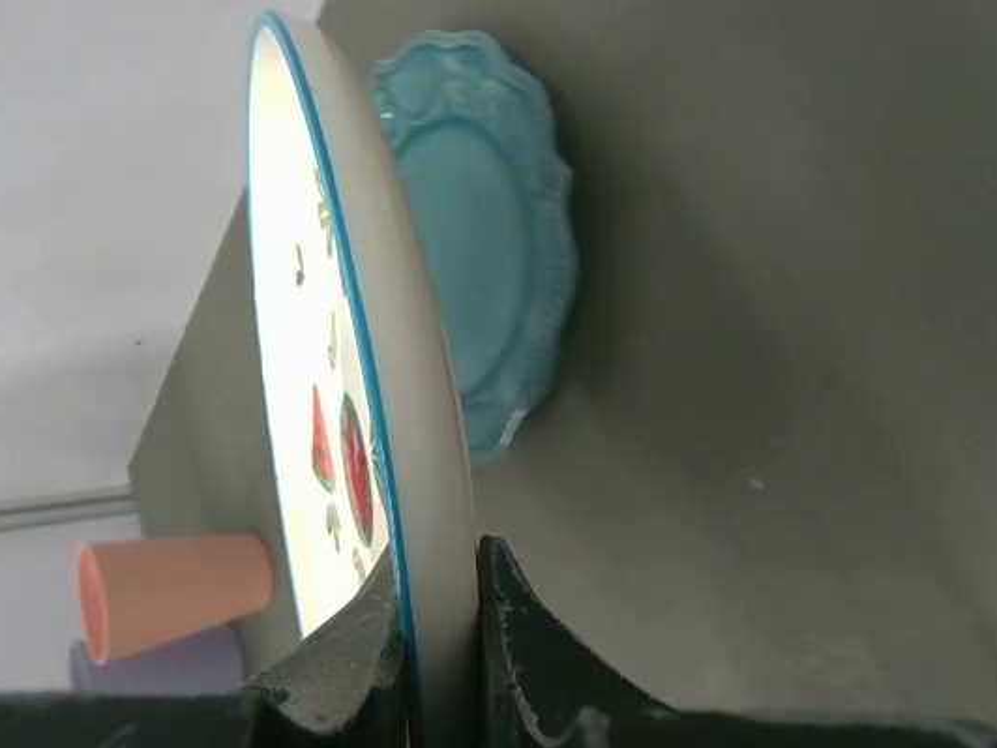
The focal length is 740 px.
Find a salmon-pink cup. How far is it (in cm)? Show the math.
Location: (147, 591)
Endpoints: (81, 605), (270, 586)
Span in pixels = √((270 − 81)² + (605 − 586)²) = 190 px
Physical span ≈ 14.1 cm
Depth = focal length × physical span / span in pixels = 740 × 14.1 / 190 = 54.9 cm
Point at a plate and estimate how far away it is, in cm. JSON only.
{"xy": [463, 113], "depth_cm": 33.1}
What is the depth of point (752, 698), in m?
0.258
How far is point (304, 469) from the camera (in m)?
0.265
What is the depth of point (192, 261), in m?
0.611
